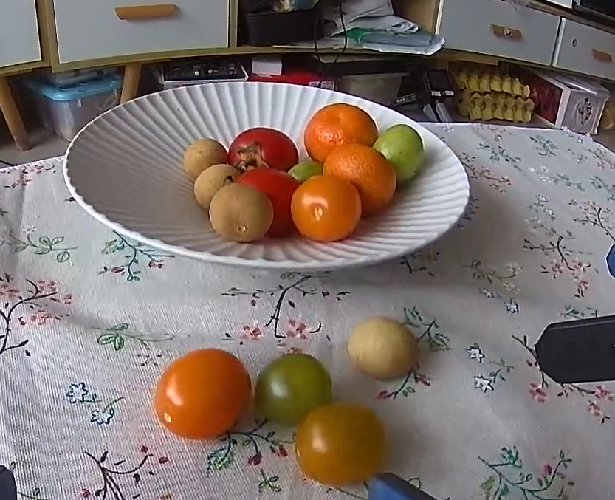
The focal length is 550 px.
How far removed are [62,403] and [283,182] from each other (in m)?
0.143

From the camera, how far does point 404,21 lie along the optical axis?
1.269m

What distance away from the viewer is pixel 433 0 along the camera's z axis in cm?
126.4

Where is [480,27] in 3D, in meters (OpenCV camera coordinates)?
(0.476, -0.596, 1.333)

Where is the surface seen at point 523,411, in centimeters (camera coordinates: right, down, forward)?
(9.3, 6.2, 21.2)

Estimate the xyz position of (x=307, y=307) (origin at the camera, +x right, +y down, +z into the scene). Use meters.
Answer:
(0.000, 0.025, 0.240)

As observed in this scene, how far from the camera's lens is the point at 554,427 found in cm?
20.8

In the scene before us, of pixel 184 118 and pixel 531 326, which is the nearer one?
pixel 531 326

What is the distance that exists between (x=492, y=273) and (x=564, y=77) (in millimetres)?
1610

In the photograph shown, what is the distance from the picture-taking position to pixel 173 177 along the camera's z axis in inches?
11.69

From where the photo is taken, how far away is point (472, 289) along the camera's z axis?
0.272 meters

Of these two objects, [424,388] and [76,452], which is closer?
[76,452]

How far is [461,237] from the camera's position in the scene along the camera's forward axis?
0.323 meters

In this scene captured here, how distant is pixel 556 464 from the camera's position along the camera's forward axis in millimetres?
192

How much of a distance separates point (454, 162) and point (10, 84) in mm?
1019

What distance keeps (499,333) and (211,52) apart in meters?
1.022

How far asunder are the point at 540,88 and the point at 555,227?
1.489m

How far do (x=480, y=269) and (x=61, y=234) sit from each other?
23.0 cm

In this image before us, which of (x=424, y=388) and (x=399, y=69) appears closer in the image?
(x=424, y=388)

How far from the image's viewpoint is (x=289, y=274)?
25.7cm

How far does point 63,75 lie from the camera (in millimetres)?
1058

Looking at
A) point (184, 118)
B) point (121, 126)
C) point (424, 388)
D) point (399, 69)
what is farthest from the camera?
point (399, 69)

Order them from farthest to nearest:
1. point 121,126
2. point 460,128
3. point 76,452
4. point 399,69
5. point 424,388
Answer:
1. point 399,69
2. point 460,128
3. point 121,126
4. point 424,388
5. point 76,452
